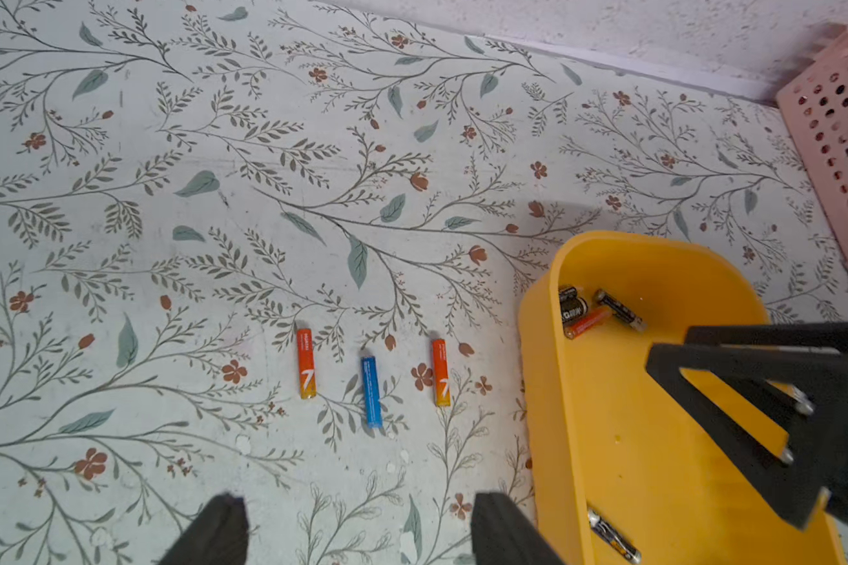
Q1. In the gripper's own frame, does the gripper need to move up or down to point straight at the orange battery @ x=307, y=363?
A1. down

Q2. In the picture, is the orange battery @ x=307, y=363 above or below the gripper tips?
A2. above

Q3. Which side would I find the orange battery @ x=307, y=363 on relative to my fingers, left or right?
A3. left

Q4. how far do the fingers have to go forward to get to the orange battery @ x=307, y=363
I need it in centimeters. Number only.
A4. 16.3

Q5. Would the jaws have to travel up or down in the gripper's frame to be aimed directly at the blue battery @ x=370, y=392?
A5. down

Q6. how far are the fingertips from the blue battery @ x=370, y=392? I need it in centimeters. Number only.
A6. 18.9

